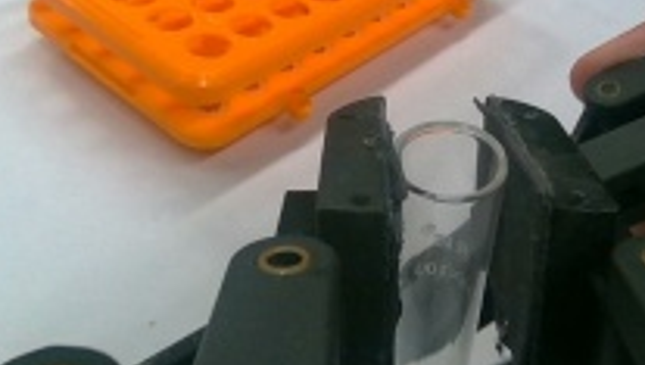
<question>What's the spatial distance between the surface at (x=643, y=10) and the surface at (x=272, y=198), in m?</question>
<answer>0.305</answer>
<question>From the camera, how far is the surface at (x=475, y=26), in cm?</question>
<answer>39.0</answer>
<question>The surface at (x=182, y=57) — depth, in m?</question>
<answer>0.252</answer>
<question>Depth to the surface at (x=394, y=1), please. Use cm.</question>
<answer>31.7</answer>
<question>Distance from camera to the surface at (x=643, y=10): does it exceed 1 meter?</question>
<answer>No</answer>
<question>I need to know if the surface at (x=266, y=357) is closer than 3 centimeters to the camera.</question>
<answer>No</answer>
